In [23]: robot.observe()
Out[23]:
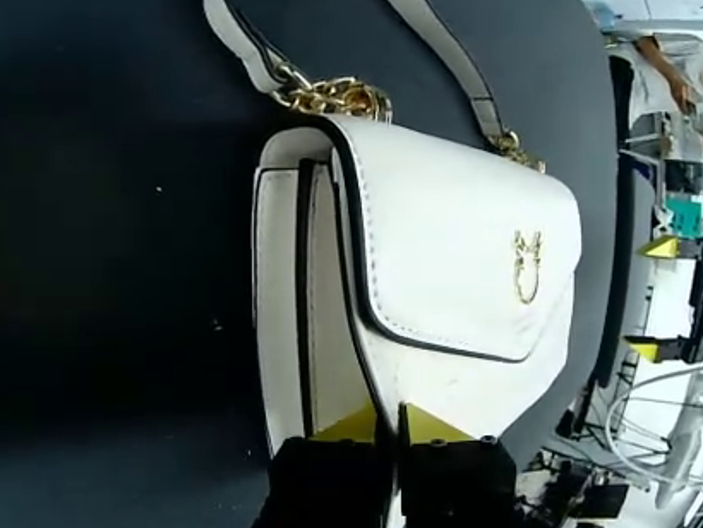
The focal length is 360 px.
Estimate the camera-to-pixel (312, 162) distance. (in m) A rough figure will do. approx. 0.10 m
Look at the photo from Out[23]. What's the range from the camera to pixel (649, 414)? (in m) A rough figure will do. approx. 2.74 m
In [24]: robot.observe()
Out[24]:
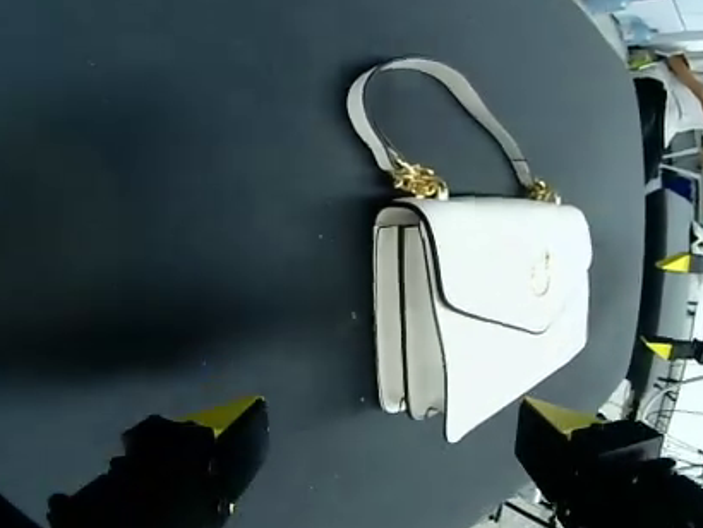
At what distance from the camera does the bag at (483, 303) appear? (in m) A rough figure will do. approx. 0.19 m
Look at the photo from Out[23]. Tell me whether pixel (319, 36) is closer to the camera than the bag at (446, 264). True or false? false
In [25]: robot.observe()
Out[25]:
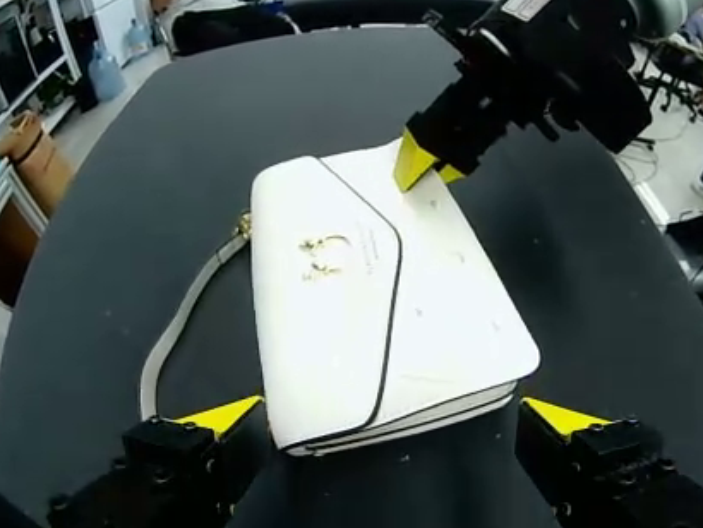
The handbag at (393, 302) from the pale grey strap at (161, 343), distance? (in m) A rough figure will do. approx. 0.17 m
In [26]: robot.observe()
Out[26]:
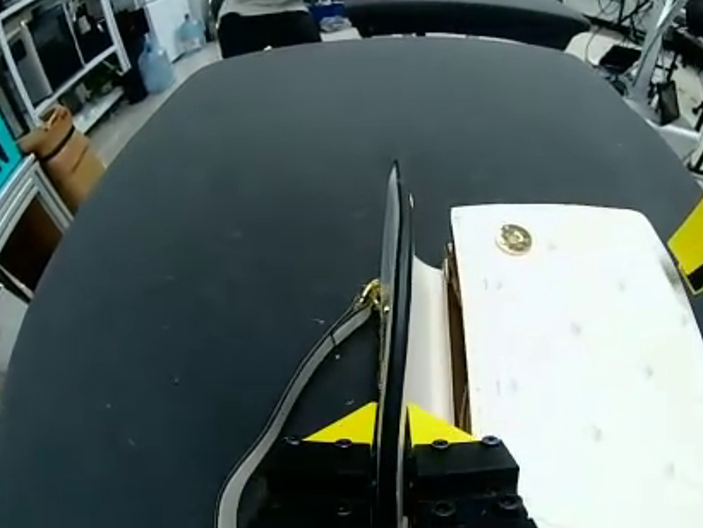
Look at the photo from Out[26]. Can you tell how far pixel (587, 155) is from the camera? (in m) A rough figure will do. approx. 0.29 m
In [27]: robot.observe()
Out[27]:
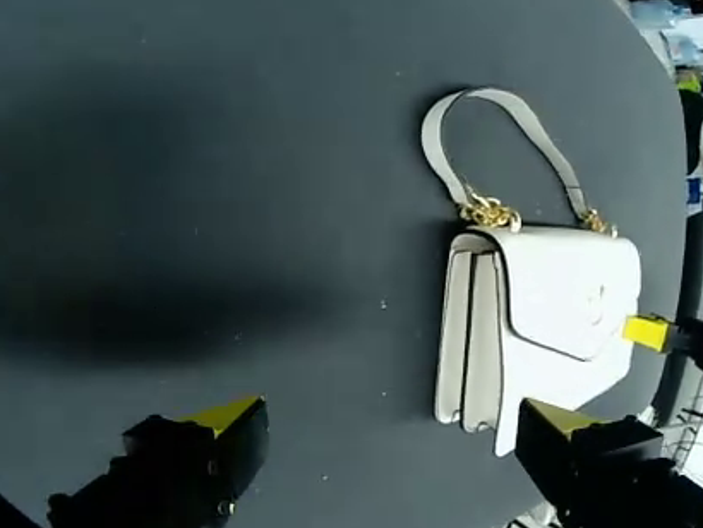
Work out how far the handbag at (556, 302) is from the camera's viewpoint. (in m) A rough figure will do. approx. 0.19 m
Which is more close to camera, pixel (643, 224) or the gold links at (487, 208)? the gold links at (487, 208)
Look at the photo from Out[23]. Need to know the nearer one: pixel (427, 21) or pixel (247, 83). pixel (247, 83)
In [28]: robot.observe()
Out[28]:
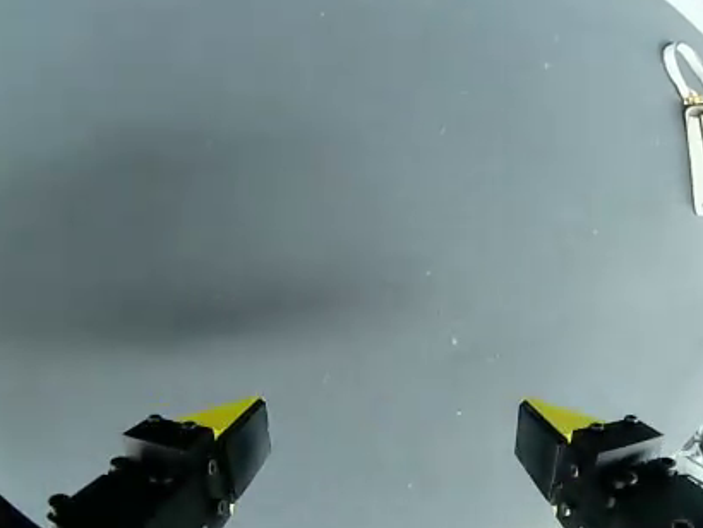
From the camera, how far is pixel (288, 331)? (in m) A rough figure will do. approx. 0.21 m
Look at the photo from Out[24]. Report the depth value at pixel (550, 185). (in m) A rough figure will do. approx. 0.32 m
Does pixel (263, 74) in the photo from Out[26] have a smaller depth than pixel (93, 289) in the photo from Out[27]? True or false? false
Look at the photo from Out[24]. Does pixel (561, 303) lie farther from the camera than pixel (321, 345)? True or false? true
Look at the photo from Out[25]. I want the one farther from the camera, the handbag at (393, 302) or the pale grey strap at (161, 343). the pale grey strap
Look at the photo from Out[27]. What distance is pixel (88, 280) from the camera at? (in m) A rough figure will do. approx. 0.13 m
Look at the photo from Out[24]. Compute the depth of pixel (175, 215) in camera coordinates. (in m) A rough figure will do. approx. 0.16 m
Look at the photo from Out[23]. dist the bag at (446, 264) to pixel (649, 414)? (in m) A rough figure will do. approx. 4.47 m
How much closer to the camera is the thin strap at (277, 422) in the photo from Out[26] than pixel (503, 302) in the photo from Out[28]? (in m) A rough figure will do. 0.05 m
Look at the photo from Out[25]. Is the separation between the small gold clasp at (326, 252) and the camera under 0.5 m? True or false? true
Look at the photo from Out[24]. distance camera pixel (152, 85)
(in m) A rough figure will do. approx. 0.14 m
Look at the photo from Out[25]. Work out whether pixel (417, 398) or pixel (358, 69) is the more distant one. pixel (358, 69)
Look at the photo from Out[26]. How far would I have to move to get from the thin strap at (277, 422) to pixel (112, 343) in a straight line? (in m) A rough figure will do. approx. 0.15 m
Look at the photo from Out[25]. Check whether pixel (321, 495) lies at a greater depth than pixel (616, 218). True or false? false
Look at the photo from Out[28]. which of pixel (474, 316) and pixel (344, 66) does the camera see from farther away pixel (474, 316)
